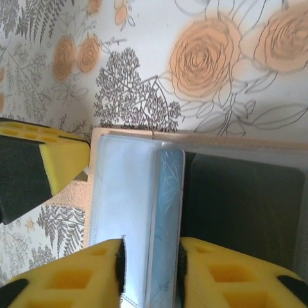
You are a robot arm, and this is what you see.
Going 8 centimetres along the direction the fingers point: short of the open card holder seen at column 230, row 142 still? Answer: no
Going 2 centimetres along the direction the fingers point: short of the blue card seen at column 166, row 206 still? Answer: no
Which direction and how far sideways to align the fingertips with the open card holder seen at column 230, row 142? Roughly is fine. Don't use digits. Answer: right by four centimetres
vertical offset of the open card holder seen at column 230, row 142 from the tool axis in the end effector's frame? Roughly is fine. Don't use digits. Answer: up by three centimetres
